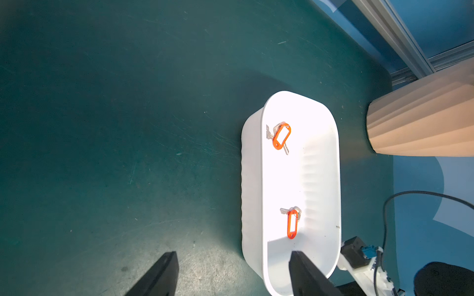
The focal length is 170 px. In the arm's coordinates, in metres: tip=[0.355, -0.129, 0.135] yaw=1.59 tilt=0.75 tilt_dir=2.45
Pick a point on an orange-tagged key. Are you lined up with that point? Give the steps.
Orange-tagged key: pixel (284, 132)
Going straight down, the gripper lands at: (181, 207)
Error right in the picture ≈ 0.164 m
Error up in the picture ≈ 0.101 m
Picture right, in the arm's axes = (cos(yaw), sin(yaw)) = (cos(1.59), sin(1.59)) = (-0.019, 1.000)
Picture up, in the arm's axes = (-sin(yaw), cos(yaw)) = (-1.000, -0.019)
Move = error right * picture right + error up * picture up = 0.164 * (-0.019, 1.000) + 0.101 * (-1.000, -0.019) = (-0.104, 0.162) m
Goal = tip + move = (0.355, -0.129) + (-0.104, 0.162) = (0.251, 0.033) m
Length of the move = sqrt((-0.104)^2 + 0.162^2) = 0.193 m
Lined up (within 0.02 m)? 0.193 >= 0.02, so no
